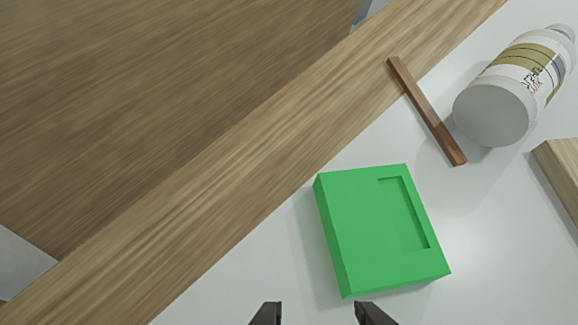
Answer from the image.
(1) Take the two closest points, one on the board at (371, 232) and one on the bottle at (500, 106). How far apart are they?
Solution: 7.8 centimeters
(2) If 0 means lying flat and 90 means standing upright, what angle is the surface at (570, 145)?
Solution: 0 deg
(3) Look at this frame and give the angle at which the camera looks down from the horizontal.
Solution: 58 deg
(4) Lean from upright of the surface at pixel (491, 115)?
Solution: 0 deg
